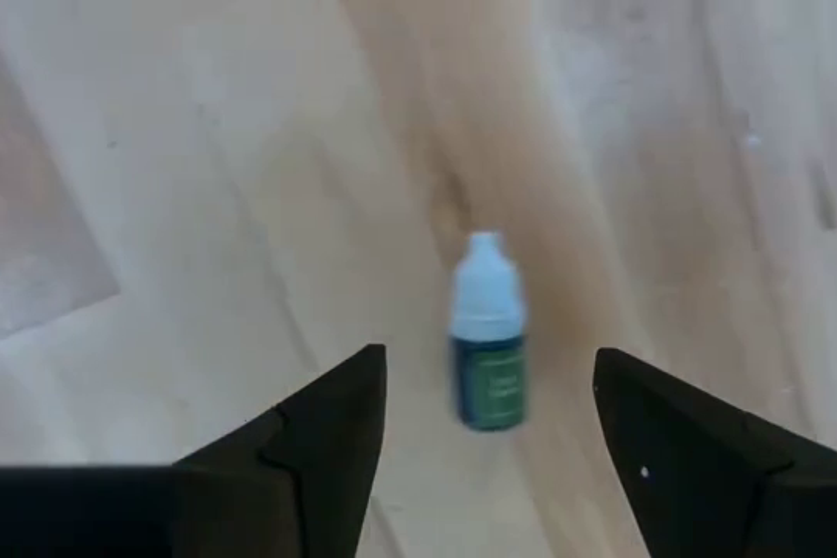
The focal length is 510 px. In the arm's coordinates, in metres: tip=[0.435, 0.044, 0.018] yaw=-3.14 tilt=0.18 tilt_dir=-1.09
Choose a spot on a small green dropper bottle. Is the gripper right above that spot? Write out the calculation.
Small green dropper bottle: pixel (490, 360)
Where the gripper would land: (495, 363)
Offset right in the image ≈ -0.001 m
Offset up in the image ≈ 0.001 m
Image right, in the arm's axes = (cos(yaw), sin(yaw)) = (cos(-3.14), sin(-3.14)) = (-1.000, -0.002)
Image up, in the arm's axes = (-sin(yaw), cos(yaw)) = (0.002, -1.000)
Move = offset right * image right + offset up * image up = -0.001 * (-1.000, -0.002) + 0.001 * (0.002, -1.000) = (0.001, -0.001) m
New position = tip + move = (0.435, 0.044) + (0.001, -0.001) = (0.436, 0.043) m
Distance to move = sqrt(0.001^2 + (-0.001)^2) = 0.001 m
Lined up (within 0.02 m)? 0.001 < 0.02, so yes
